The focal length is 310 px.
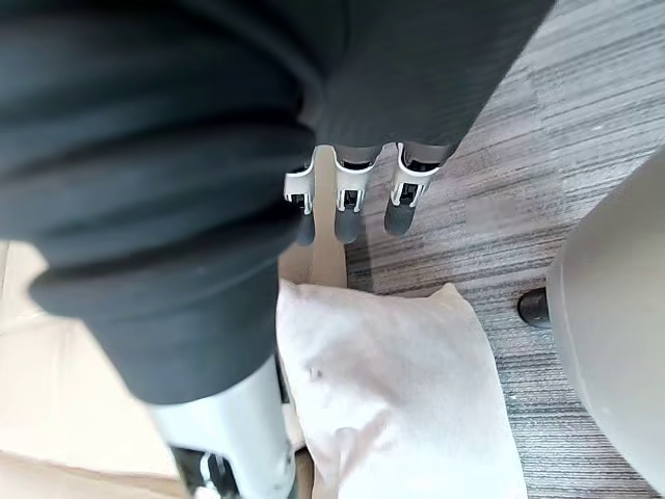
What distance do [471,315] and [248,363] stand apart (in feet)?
1.58

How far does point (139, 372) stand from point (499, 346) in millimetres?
577

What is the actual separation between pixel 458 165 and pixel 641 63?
30.7 cm

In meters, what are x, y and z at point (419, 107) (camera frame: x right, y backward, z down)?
(0.023, -0.077, -0.038)

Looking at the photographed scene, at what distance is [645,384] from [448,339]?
0.25m

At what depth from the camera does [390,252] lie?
24.67 inches

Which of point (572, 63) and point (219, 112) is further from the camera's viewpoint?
point (572, 63)

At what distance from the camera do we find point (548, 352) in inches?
19.22

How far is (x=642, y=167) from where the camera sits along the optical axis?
0.517 ft

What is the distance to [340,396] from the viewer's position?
0.924ft

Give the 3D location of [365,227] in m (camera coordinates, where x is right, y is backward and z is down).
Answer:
(0.085, -0.659, -0.074)

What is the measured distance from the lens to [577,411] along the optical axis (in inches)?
18.23

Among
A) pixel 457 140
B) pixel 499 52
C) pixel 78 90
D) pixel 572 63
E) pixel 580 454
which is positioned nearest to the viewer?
pixel 78 90

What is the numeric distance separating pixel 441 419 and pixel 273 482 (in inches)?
11.59

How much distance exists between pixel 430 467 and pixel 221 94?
13.47 inches

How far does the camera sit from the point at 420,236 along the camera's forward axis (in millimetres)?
603

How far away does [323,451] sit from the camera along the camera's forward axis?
0.28m

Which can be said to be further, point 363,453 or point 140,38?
point 363,453

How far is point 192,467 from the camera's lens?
64 millimetres

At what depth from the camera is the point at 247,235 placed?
5.5 centimetres

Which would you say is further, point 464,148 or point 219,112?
point 464,148

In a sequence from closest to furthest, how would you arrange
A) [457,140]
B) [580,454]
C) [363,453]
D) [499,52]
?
1. [499,52]
2. [457,140]
3. [363,453]
4. [580,454]

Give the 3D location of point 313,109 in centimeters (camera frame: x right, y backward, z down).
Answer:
(-0.2, -6.4, -3.1)
